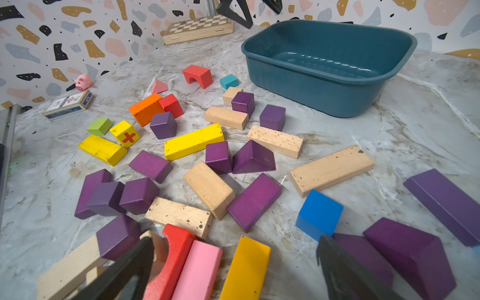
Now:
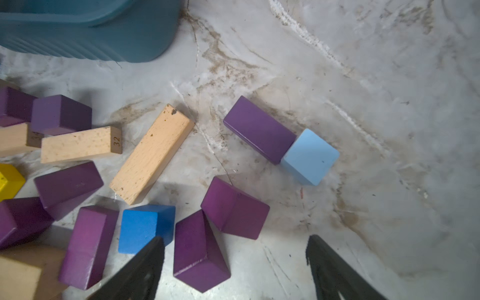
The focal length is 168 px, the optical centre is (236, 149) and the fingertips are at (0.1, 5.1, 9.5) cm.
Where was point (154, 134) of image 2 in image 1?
[339, 157]
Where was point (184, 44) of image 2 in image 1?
[370, 119]
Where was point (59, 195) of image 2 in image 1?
[256, 157]
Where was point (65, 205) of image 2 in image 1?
[248, 166]
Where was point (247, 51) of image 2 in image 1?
[434, 144]
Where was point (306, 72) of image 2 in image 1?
out of view
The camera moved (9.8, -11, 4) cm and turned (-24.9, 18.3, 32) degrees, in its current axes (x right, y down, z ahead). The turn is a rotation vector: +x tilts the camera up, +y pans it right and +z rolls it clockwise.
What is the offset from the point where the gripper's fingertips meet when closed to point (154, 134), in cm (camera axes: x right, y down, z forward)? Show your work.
Same point in image 1: (339, 157)
Lens distortion: small
Without the rotation = (339, 157) rotated by (24.9, -18.3, -32) degrees = (255, 44)
Parallax in x = 255 − 154 = 101 px
Pixels from centre = 255 − 236 = 19 px
Depth = (focal length × move right − pixels from centre × move ahead) ÷ parallax = (168 × 9.8 − 19 × 4) ÷ 101 = (1646.4 − 76) ÷ 101 = 1570.4 ÷ 101 = 15.5 cm
Right of the camera = (x − centre x) × depth ÷ focal length = (154 − 236) × 15.5 ÷ 168 = -7.6 cm
Down from the camera = (y − centre y) × depth ÷ focal length = (134 − 149) × 15.5 ÷ 168 = -1.4 cm
From the fingertips = (right, down, depth) − fingertips = (-7.6, -1.4, 15.5) − (0.1, 5.1, 9.5) = (-7.7, -6.5, 6.0) cm
Between the fingers? no
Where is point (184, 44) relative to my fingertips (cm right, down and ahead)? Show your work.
Same point in image 1: (370, 119)
Lens distortion: small
Without the rotation = (370, 119) rotated by (24.9, -18.3, -32) degrees = (265, -16)
Parallax in x = 265 − 184 = 81 px
Pixels from centre = 265 − 236 = 29 px
Depth = (focal length × move right − pixels from centre × move ahead) ÷ parallax = (168 × 9.8 − 29 × 4) ÷ 81 = (1646.4 − 116) ÷ 81 = 1530.4 ÷ 81 = 18.9 cm
Right of the camera ≈ -5.9 cm
Down from the camera ≈ -11.0 cm
From the fingertips = (right, down, depth) − fingertips = (-5.9, -11.0, 18.9) − (0.1, 5.1, 9.5) = (-6.0, -16.1, 9.4) cm
Between the fingers? no
